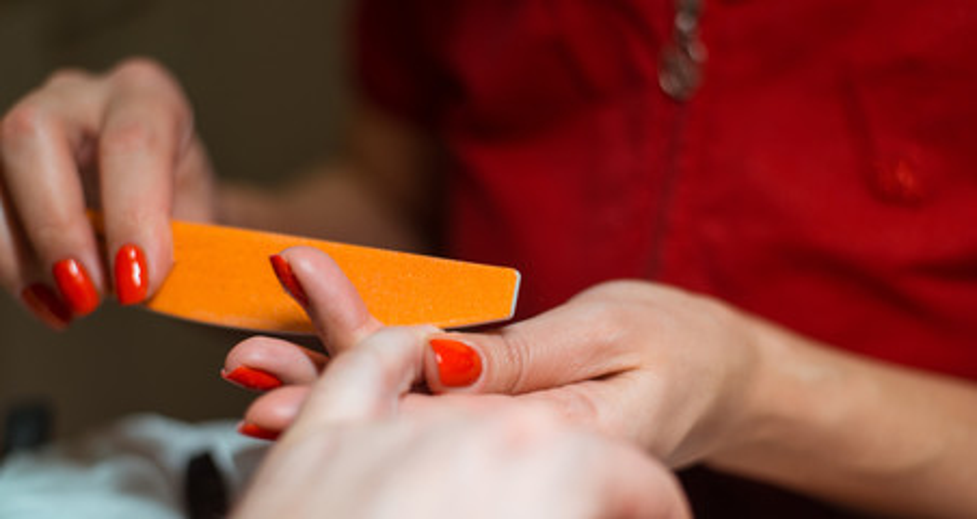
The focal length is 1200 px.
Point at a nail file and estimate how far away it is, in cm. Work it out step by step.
Position in the image: (379, 277)
Opposite edges: (167, 277), (517, 295)
Apparent size = √((517 − 167)² + (295 − 277)²) = 350 px
True size ≈ 11.5 cm
Depth = focal length × true size / apparent size = 1200 × 11.5 / 350 = 39.4 cm
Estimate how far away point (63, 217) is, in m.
0.433
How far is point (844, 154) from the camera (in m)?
0.482
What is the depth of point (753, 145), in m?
0.491
